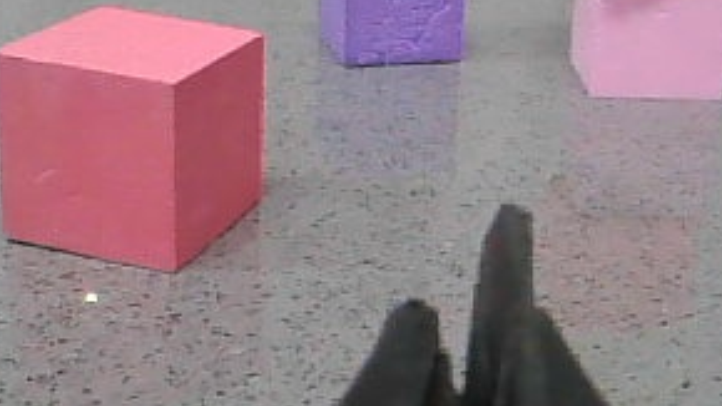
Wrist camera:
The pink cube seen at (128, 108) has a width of 8.0cm.
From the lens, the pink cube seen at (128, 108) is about 35.4cm away.
